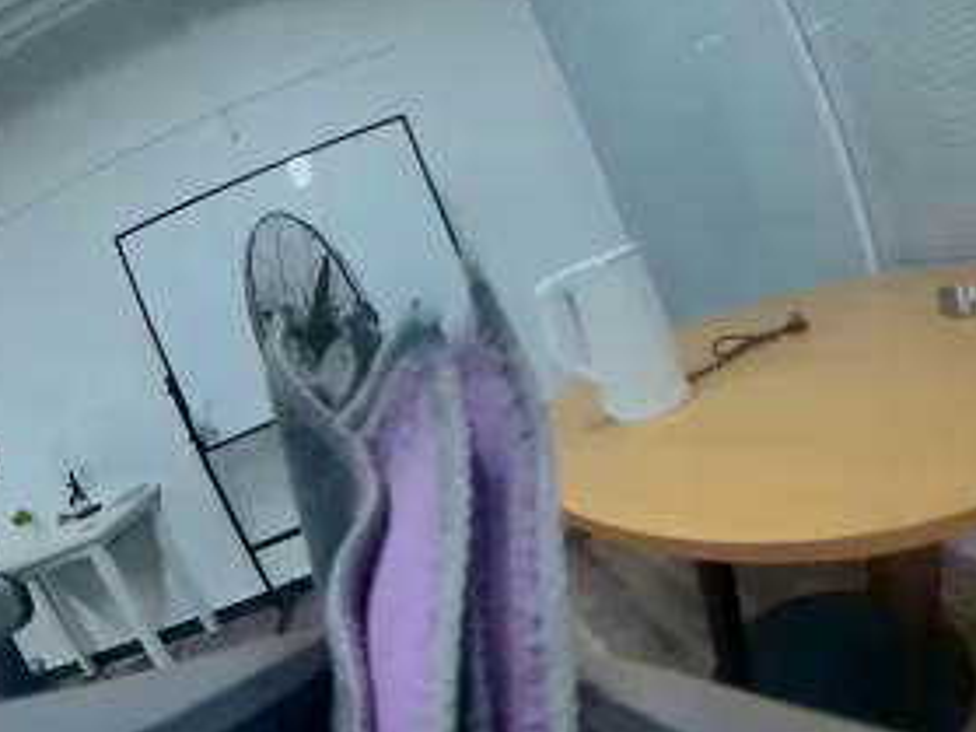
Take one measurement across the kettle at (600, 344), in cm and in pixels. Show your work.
Real span ≈ 18.0 cm
Edge pixels: (559, 361), (666, 319)
Apparent span = sqrt((666 - 559)^2 + (361 - 319)^2) = 115 px
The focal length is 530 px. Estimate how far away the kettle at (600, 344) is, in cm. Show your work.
Depth = focal length * real span / apparent span = 530 * 18.0 / 115 = 83.0 cm
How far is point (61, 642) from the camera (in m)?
2.23
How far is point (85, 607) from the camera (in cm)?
224.8
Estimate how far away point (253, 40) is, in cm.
208.9
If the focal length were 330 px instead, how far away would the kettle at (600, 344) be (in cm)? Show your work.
Depth = focal length * real span / apparent span = 330 * 18.0 / 115 = 51.7 cm
